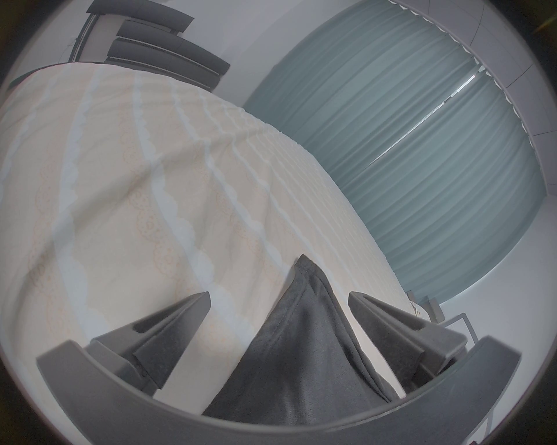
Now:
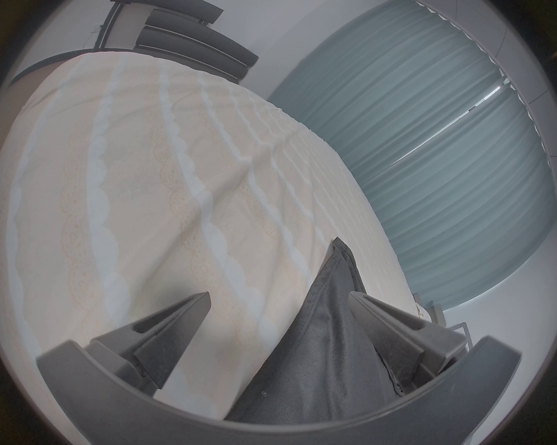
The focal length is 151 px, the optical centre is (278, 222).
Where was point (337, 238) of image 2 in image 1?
[302, 256]
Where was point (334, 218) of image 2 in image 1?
[303, 227]
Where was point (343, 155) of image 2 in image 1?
[321, 157]
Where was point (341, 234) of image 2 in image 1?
[312, 246]
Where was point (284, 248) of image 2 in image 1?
[197, 289]
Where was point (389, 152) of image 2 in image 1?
[368, 149]
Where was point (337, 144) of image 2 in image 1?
[314, 147]
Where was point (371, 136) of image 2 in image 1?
[348, 135]
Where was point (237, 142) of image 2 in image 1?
[156, 142]
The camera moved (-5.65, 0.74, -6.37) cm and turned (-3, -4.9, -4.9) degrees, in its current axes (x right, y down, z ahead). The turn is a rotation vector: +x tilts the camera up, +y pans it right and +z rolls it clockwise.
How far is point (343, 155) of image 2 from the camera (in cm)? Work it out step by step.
Match in image 1: (321, 157)
Lens distortion: too large to triangulate
Depth ≈ 136.7 cm
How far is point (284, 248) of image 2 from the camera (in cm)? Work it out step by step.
Match in image 1: (197, 289)
Lens distortion: too large to triangulate
Depth ≈ 15.8 cm
